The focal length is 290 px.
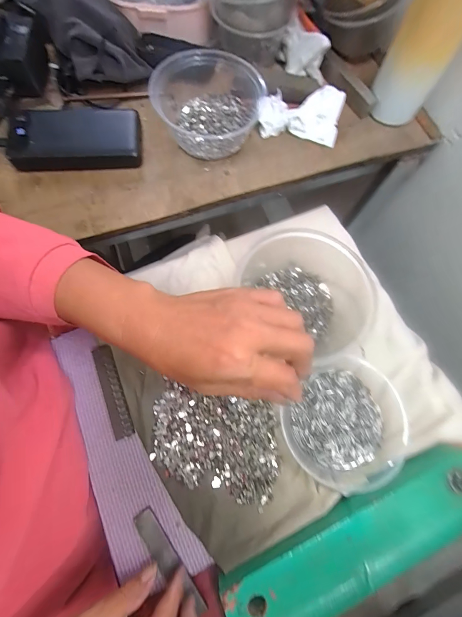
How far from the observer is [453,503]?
255mm

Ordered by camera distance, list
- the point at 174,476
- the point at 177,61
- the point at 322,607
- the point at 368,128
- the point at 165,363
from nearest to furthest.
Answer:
the point at 165,363
the point at 322,607
the point at 174,476
the point at 177,61
the point at 368,128

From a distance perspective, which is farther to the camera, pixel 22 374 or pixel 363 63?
pixel 363 63

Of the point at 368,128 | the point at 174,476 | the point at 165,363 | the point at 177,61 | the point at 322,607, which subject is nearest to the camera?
the point at 165,363

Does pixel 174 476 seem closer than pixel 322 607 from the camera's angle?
No

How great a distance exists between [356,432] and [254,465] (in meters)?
0.109

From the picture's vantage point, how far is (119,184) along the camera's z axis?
1.223 feet

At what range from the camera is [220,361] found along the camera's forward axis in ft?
0.567

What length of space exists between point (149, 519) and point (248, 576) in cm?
10.3

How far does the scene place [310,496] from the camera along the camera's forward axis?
28.4cm

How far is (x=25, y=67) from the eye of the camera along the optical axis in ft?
1.166

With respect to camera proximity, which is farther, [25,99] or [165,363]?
[25,99]

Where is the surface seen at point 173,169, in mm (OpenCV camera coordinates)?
(-74, -179, 377)

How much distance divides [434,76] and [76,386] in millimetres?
563

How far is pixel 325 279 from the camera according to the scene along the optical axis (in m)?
0.381

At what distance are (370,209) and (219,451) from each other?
0.482 metres

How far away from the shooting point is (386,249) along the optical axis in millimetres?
559

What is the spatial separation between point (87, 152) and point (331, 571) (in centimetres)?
49.1

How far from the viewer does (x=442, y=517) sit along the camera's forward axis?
0.250 metres

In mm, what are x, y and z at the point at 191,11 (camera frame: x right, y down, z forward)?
(-53, -401, 395)

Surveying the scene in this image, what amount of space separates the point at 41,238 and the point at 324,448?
1.023ft

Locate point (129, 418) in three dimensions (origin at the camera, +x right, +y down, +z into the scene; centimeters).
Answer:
(-10.5, 11.4, 30.4)

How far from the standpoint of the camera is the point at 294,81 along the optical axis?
40.1cm
